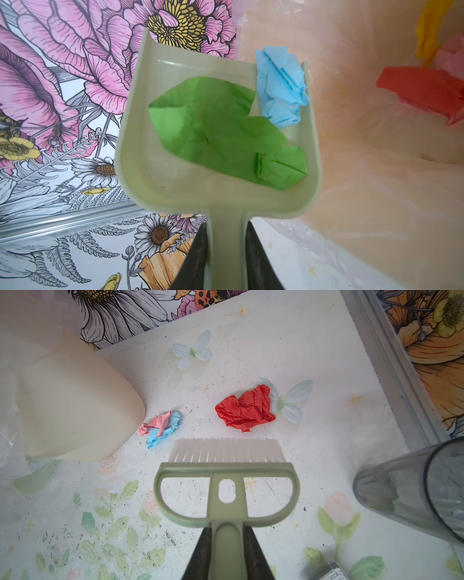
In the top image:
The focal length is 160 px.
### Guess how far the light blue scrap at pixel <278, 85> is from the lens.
roughly 12.6 cm

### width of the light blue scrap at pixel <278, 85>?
roughly 3.6 cm

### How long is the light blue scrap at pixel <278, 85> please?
roughly 5.9 cm

